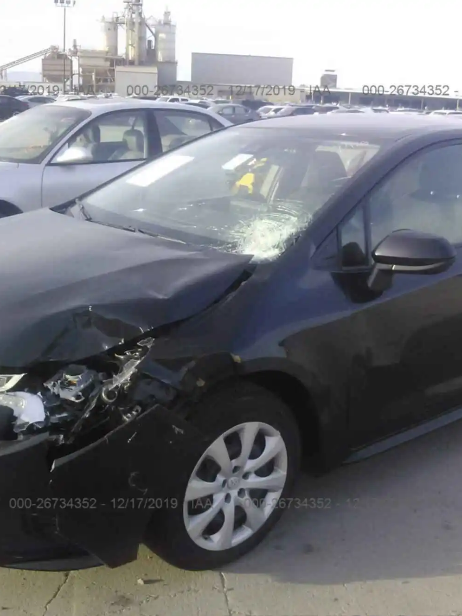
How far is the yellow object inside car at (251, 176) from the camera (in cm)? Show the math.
Endpoints: (264, 157), (247, 194)
True size: about 20.0 cm
Size in pixels = sqrt((264 - 247)^2 + (194 - 157)^2) = 41 px
Focal length: about 740 px
Depth = focal length * true size / size in pixels = 740 * 20.0 / 41 = 361.0 cm
